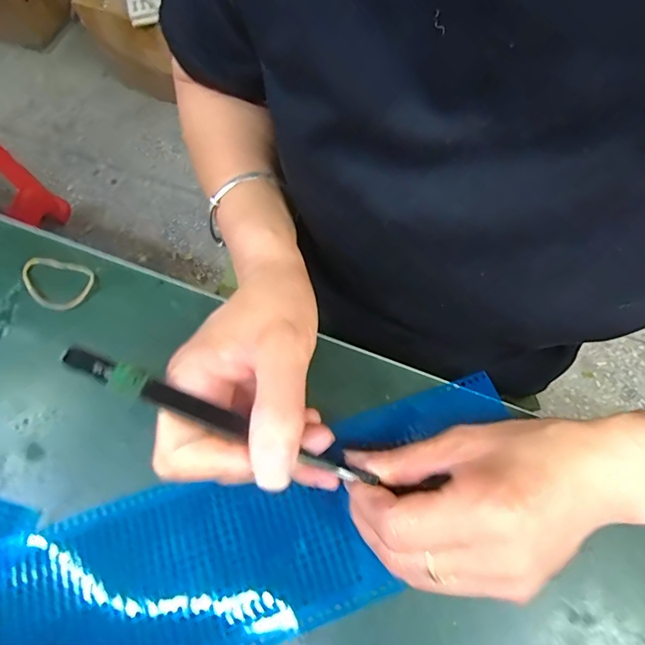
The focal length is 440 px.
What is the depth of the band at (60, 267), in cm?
28.3
